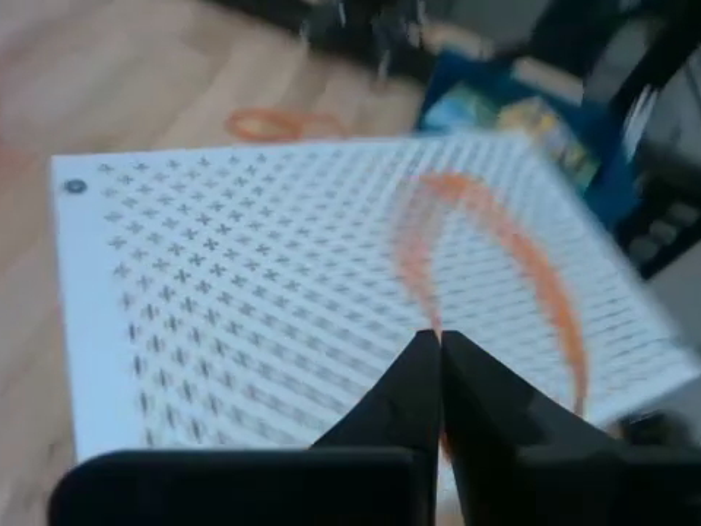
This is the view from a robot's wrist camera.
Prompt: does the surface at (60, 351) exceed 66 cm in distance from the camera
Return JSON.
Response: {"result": false}

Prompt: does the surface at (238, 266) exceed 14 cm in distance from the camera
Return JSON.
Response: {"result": true}

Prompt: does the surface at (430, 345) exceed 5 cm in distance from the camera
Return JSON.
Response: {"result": true}

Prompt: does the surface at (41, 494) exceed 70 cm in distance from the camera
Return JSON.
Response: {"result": false}

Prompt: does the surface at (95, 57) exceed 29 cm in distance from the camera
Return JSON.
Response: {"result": true}

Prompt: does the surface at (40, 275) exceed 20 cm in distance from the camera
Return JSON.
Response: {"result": true}

